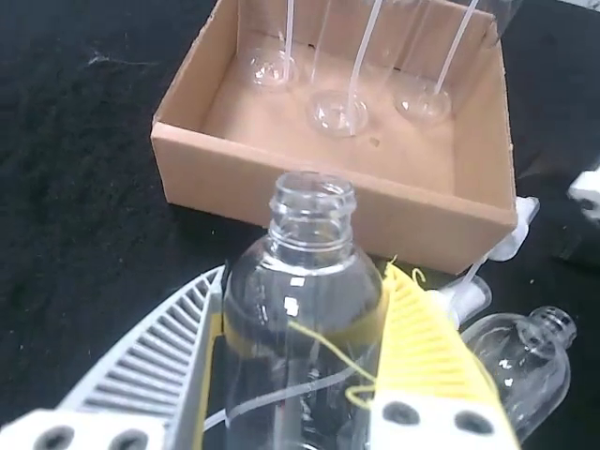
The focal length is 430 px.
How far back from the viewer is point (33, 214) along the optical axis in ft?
0.710

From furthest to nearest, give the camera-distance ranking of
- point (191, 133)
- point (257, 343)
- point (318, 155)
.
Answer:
point (318, 155), point (191, 133), point (257, 343)

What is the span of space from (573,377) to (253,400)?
6.67 inches

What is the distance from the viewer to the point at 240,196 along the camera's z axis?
0.202m

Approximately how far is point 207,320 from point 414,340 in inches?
1.98

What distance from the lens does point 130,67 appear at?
28.3cm

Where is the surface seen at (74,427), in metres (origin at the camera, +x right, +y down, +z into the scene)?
(-0.035, 0.034, 0.070)

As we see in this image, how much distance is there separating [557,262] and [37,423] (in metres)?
0.250

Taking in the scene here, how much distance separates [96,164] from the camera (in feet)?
0.777

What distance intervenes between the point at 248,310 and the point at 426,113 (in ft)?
0.706

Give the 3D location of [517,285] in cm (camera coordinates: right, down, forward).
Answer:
(12.0, 3.5, 22.4)

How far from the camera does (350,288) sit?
0.108 m

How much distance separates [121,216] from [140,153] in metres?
0.043

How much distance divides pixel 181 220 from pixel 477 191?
0.499 feet

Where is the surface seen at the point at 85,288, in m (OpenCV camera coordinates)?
(-0.094, 0.032, 0.198)

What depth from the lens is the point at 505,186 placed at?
0.621ft

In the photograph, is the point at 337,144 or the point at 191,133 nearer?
the point at 191,133

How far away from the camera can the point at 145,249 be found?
212mm

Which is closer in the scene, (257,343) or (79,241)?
(257,343)

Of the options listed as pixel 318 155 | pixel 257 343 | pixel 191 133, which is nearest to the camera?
pixel 257 343

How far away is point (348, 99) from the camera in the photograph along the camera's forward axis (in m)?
0.276

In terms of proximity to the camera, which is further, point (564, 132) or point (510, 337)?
point (564, 132)

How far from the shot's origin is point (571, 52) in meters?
0.353
